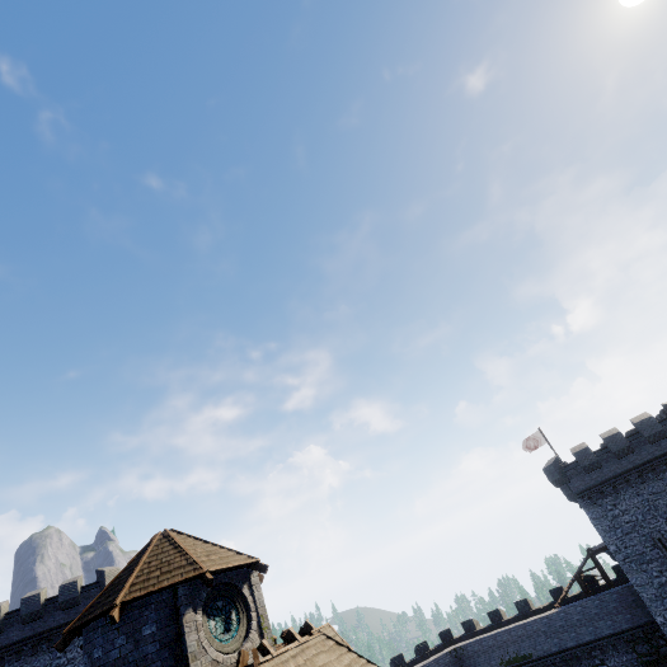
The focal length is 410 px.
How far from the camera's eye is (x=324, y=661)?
36.2 ft

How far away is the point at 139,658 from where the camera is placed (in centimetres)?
1075

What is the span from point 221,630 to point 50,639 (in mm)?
28308

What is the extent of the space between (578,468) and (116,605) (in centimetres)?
3392

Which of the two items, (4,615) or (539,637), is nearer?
(4,615)

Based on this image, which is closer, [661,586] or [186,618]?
[186,618]

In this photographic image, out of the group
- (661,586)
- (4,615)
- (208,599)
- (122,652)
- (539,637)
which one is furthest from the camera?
(539,637)

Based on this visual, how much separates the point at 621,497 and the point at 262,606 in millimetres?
30463

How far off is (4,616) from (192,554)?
2981 centimetres

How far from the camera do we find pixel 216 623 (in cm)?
1226

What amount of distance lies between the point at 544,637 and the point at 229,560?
34.0m

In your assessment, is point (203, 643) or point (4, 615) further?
point (4, 615)

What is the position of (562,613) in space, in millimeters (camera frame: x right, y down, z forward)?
(19322, 23801, 32401)

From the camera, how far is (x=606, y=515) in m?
30.7

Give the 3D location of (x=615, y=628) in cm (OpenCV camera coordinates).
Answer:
(2243, 2362, 3035)

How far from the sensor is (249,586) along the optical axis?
13.8 m

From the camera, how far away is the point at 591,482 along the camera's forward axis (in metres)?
31.5

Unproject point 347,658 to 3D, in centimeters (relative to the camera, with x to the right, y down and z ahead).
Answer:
(43, 984, 1155)

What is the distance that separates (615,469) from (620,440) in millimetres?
2352

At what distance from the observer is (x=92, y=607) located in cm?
1232

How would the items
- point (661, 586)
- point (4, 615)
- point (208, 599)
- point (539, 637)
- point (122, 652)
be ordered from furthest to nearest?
point (539, 637) > point (4, 615) > point (661, 586) > point (208, 599) > point (122, 652)

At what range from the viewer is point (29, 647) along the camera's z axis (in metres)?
29.2

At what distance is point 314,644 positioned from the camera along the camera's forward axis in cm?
1150
